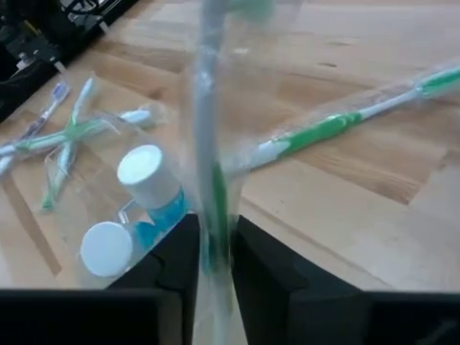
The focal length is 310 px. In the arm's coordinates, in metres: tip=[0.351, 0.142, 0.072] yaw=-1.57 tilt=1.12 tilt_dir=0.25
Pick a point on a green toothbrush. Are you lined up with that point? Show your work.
Green toothbrush: at (450, 78)
Where the gripper would land if lowered straight down: (278, 300)
Gap right in the image ≈ 0.132 m
Gap up in the image ≈ 0.113 m
Image right, in the arm's axes = (cos(yaw), sin(yaw)) = (cos(-1.57), sin(-1.57)) = (0.001, -1.000)
Image up, in the arm's axes = (-sin(yaw), cos(yaw)) = (1.000, 0.001)
Move = gap right · image right + gap up · image up = 0.132 · (0.001, -1.000) + 0.113 · (1.000, 0.001) = (0.113, -0.132) m
New position = tip + move = (0.351, 0.142) + (0.113, -0.132) = (0.464, 0.010) m
Distance to move = √(0.113² + (-0.132)²) = 0.174 m
Lined up (within 0.02 m)? 0.174 ≥ 0.02, so no
